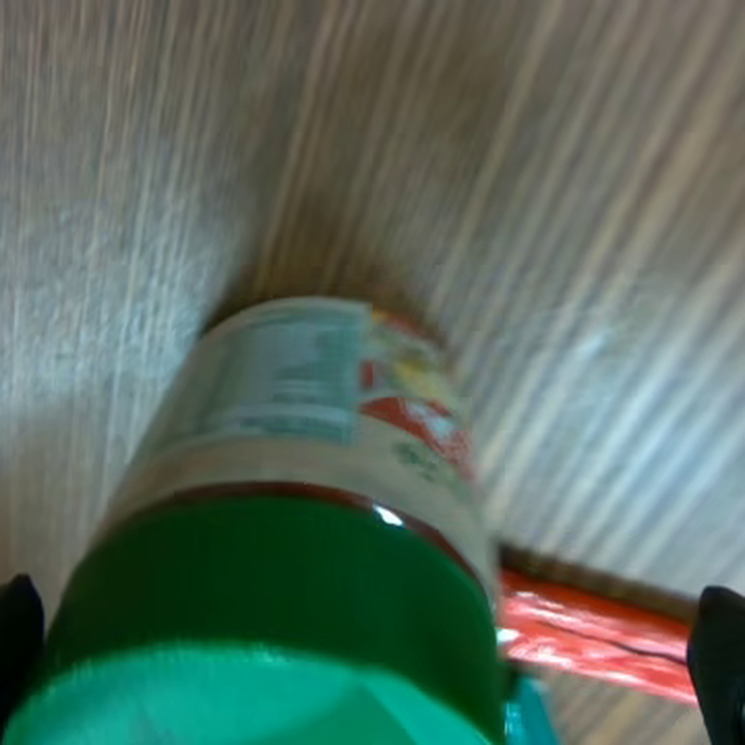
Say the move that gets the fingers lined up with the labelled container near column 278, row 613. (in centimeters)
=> 0.9 cm left, then 1.8 cm up
